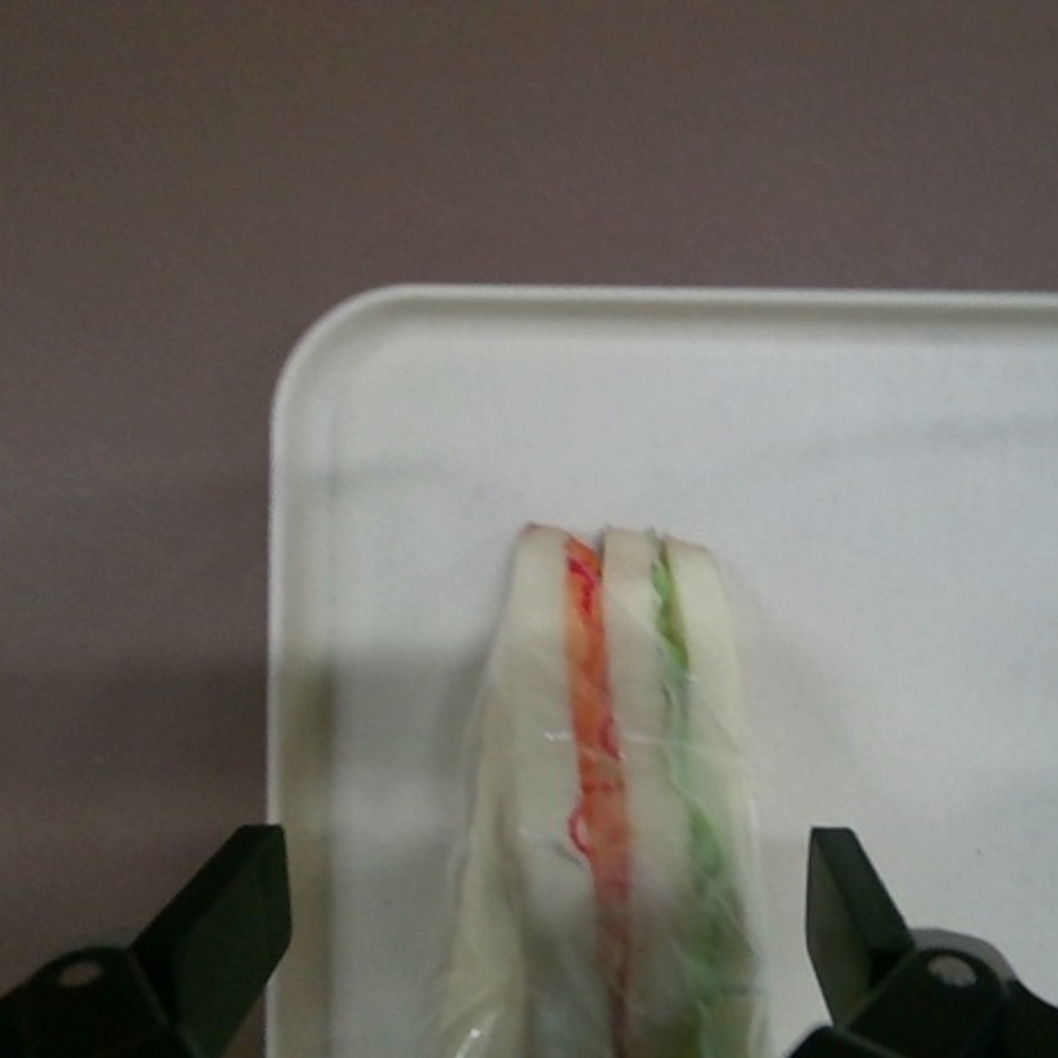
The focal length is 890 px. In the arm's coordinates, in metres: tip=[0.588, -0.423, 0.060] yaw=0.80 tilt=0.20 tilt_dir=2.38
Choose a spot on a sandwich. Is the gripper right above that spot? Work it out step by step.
Sandwich: pixel (620, 800)
Spot straight below the gripper: (557, 833)
Gap right in the picture ≈ 0.012 m
Gap up in the picture ≈ 0.005 m
Picture right, in the arm's axes = (cos(yaw), sin(yaw)) = (cos(0.80), sin(0.80)) = (0.697, 0.717)
Picture up, in the arm's axes = (-sin(yaw), cos(yaw)) = (-0.717, 0.697)
Move = gap right * picture right + gap up * picture up = 0.012 * (0.697, 0.717) + 0.005 * (-0.717, 0.697) = (0.005, 0.012) m
Target = tip + move = (0.588, -0.423) + (0.005, 0.012) = (0.593, -0.411) m
Distance to move = sqrt(0.005^2 + 0.012^2) = 0.013 m
Lined up (within 0.02 m)? 0.013 < 0.02, so yes
